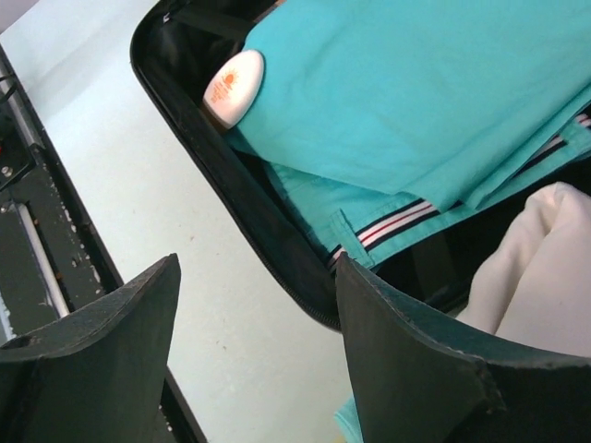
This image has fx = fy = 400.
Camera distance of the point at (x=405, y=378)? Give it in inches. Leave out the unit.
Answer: 3.2
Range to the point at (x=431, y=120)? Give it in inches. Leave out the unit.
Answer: 12.0
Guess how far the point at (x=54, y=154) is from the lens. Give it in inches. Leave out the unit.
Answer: 20.7
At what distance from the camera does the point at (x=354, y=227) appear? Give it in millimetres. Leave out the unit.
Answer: 306
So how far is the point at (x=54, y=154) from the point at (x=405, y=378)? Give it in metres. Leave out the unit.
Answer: 0.584
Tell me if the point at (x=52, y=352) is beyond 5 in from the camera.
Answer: nope
